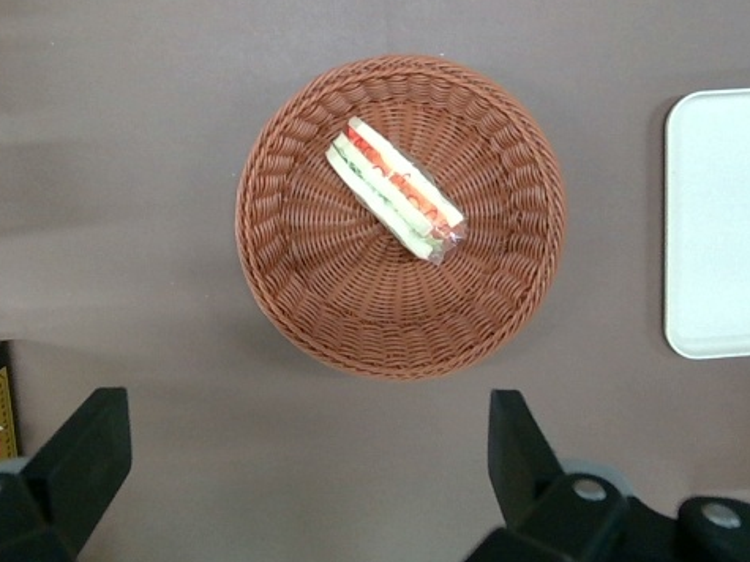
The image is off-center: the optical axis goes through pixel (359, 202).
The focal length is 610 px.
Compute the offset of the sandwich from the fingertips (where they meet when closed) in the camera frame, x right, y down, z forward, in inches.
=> (1.5, -2.5, 13.1)
